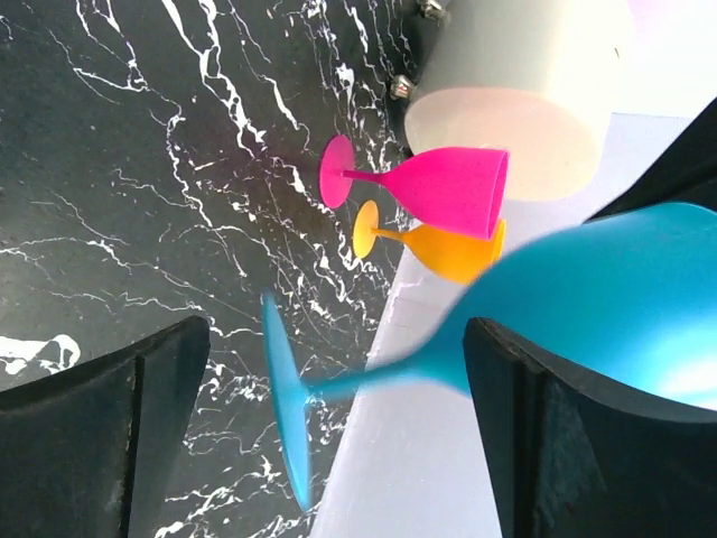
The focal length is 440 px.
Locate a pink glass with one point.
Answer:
(431,185)

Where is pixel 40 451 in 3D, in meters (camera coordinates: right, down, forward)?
(-0.049, 0.027, 0.067)

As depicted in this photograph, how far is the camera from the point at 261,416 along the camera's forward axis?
42.9 centimetres

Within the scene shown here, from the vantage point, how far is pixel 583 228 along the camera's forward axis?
16.4 centimetres

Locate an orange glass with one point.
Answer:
(443, 248)

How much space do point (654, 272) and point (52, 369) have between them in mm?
271

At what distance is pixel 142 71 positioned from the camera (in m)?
0.235

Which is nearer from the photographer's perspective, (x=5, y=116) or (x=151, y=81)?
(x=5, y=116)

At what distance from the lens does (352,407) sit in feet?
2.217

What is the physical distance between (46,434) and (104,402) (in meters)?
0.016

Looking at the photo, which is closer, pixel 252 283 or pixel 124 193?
pixel 124 193

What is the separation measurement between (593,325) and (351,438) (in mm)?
603

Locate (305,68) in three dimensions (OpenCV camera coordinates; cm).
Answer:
(-4.6, -17.2, 36.9)

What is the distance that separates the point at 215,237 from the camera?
0.316 metres

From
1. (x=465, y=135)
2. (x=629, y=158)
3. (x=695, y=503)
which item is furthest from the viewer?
(x=629, y=158)

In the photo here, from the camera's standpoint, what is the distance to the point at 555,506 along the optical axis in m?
0.086

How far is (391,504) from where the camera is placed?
64.5 centimetres

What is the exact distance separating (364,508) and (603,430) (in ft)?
2.187

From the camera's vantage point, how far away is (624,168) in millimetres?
710
